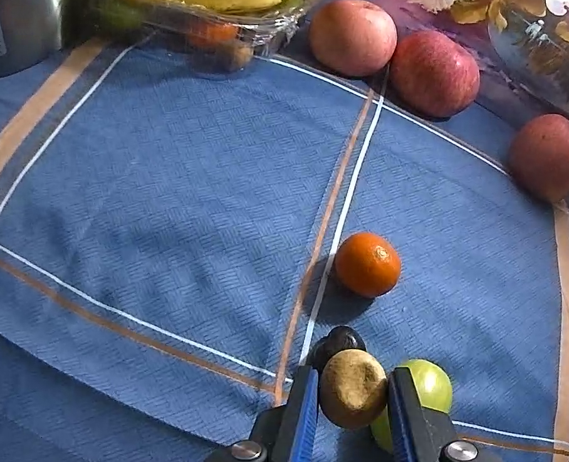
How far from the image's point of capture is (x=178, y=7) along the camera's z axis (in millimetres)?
226

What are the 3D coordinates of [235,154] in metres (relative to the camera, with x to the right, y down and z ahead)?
(-0.032, -0.049, 0.241)

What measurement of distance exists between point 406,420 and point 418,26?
1.143ft

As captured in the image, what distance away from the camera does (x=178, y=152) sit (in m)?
0.233

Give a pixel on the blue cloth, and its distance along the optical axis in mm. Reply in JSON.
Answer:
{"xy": [141, 222], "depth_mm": 206}

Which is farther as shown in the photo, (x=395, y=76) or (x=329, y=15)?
(x=395, y=76)

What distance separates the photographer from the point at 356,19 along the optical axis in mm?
266

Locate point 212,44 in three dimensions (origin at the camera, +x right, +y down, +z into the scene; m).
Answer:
(-0.057, -0.138, 0.259)

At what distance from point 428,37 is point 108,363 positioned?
31.9cm

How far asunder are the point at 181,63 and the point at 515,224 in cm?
29.5

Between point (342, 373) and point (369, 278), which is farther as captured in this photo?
point (369, 278)

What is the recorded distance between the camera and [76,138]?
222 mm

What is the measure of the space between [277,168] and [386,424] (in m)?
0.163

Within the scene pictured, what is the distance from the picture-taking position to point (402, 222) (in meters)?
0.248

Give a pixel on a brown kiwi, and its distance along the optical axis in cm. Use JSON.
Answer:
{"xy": [353, 389], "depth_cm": 11.1}

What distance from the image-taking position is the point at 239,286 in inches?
7.96

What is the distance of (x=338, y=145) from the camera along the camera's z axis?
265mm

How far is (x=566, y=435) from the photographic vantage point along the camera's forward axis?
19.5cm

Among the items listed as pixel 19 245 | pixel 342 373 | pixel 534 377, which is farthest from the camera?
pixel 534 377
